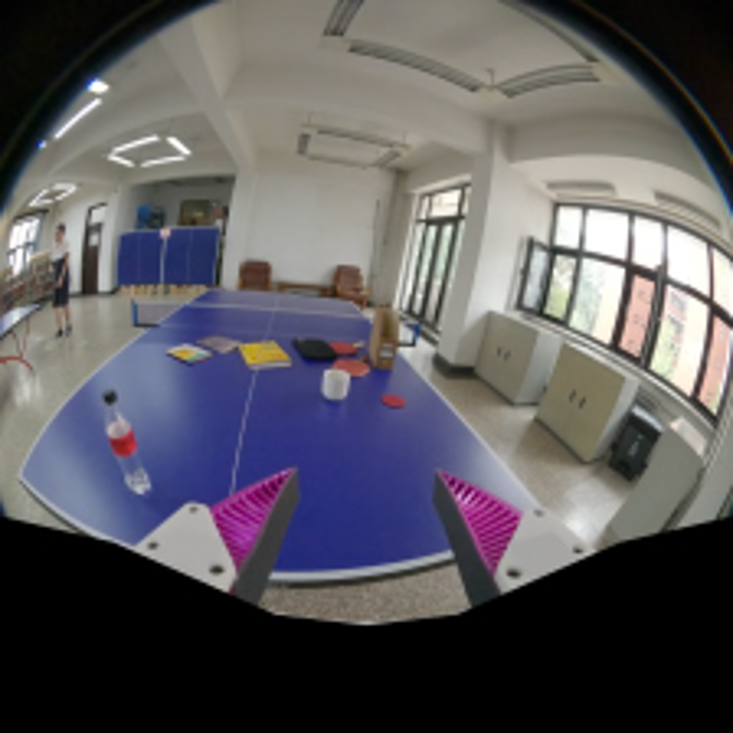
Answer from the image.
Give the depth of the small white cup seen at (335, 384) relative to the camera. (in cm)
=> 97 centimetres.
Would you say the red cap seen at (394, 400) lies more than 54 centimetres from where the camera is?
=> Yes.
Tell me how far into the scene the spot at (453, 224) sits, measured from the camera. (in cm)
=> 452 centimetres.
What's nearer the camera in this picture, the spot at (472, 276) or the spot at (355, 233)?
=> The spot at (472, 276).
